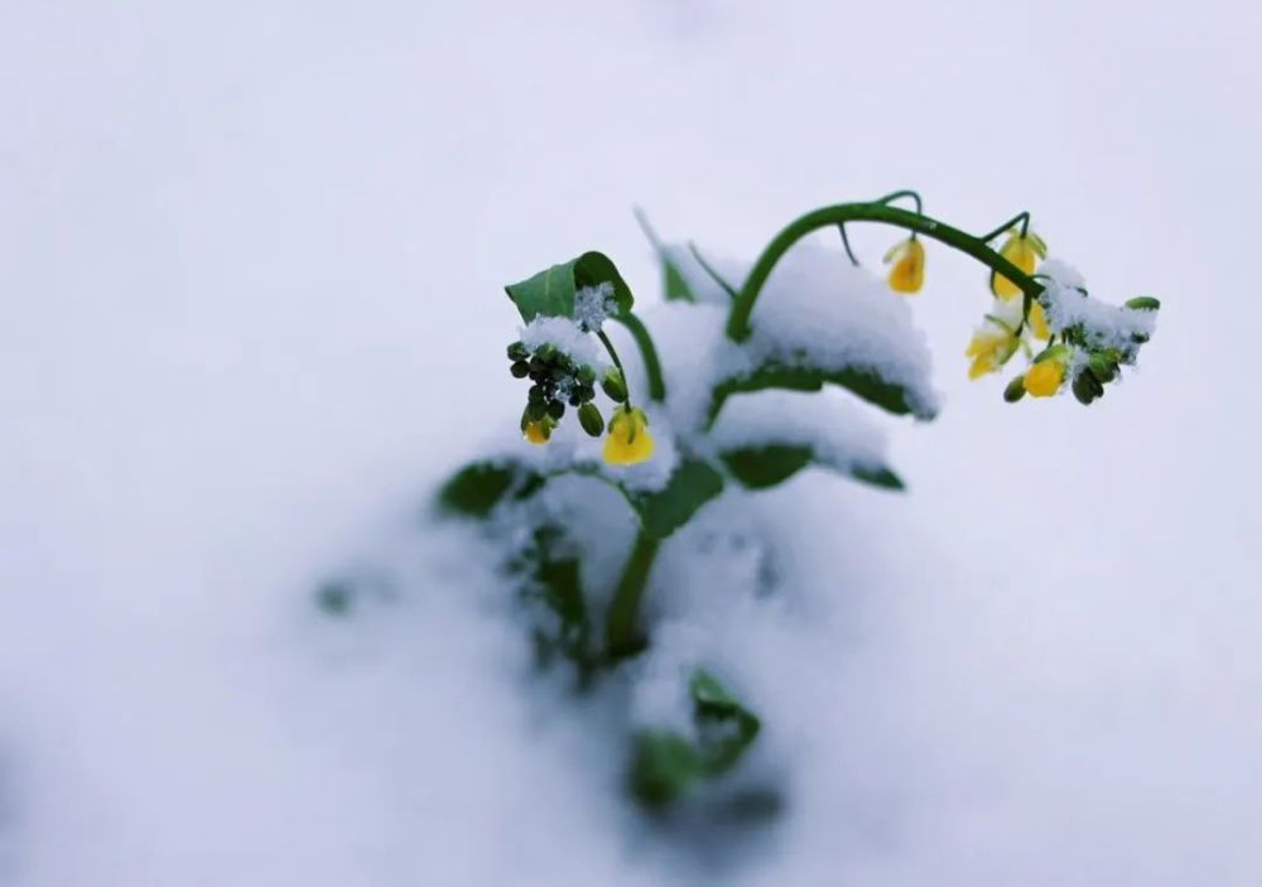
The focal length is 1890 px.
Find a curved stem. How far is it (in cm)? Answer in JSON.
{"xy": [863, 216], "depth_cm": 34.4}
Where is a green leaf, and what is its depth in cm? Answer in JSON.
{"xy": [817, 382], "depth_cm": 36.4}
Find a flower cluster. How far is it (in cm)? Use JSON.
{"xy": [1055, 329], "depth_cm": 32.2}
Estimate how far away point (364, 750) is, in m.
0.36
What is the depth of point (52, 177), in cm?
43.6
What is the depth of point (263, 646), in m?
0.37
